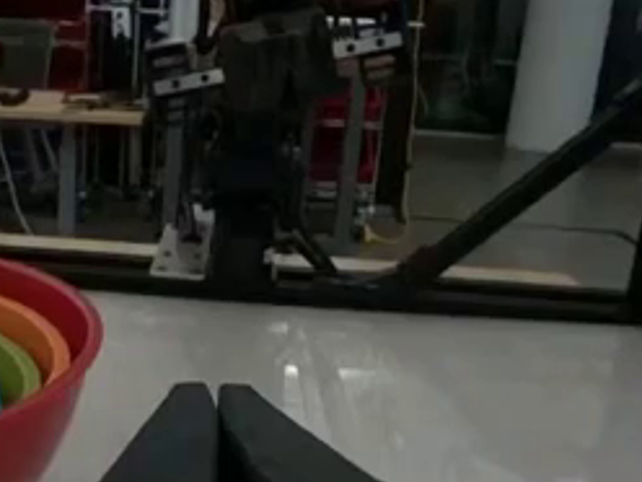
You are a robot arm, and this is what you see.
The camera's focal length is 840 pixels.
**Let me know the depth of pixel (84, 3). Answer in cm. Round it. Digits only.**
350

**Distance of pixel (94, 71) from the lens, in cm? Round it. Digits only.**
337

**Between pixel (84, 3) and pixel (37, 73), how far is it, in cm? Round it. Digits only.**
76

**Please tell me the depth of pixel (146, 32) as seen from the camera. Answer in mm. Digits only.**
2647

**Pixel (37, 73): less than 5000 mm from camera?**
Yes.

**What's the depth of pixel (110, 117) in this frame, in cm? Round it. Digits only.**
257

